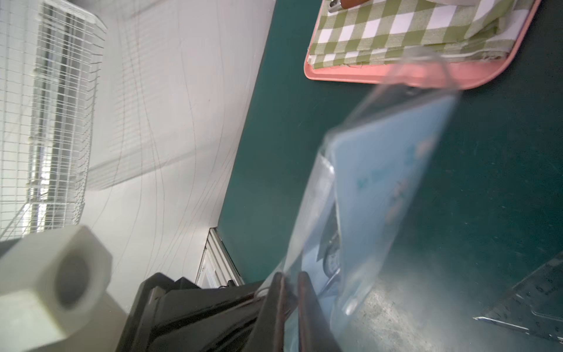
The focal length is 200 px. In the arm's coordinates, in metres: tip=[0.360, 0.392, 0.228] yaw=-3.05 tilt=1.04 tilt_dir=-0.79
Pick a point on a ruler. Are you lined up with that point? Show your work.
Ruler: pixel (513, 313)
Where the gripper would land if lowered straight down: (294, 282)
Error right in the image ≈ 0.063 m
Error up in the image ≈ -0.043 m
Image right, in the arm's axes = (cos(yaw), sin(yaw)) = (cos(-3.05), sin(-3.05)) = (-0.996, -0.091)
Image up, in the arm's axes = (-sin(yaw), cos(yaw)) = (0.091, -0.996)
Move = error right × image right + error up × image up = 0.063 × (-0.996, -0.091) + (-0.043) × (0.091, -0.996) = (-0.067, 0.037) m
Goal = tip + move = (0.360, 0.392) + (-0.067, 0.037) = (0.293, 0.429) m
Length of the move = √((-0.067)² + 0.037²) = 0.077 m
Lined up (within 0.02 m)? 0.077 ≥ 0.02, so no
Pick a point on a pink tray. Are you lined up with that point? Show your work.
Pink tray: pixel (472, 74)
Where the gripper would land if lowered straight down: (294, 282)
Error right in the image ≈ 0.077 m
Error up in the image ≈ 0.179 m
Image right, in the arm's axes = (cos(yaw), sin(yaw)) = (cos(-3.05), sin(-3.05)) = (-0.996, -0.091)
Image up, in the arm's axes = (-sin(yaw), cos(yaw)) = (0.091, -0.996)
Move = error right × image right + error up × image up = 0.077 × (-0.996, -0.091) + 0.179 × (0.091, -0.996) = (-0.060, -0.185) m
Goal = tip + move = (0.360, 0.392) + (-0.060, -0.185) = (0.300, 0.207) m
Length of the move = √((-0.060)² + (-0.185)²) = 0.194 m
Lined up (within 0.02 m)? 0.194 ≥ 0.02, so no
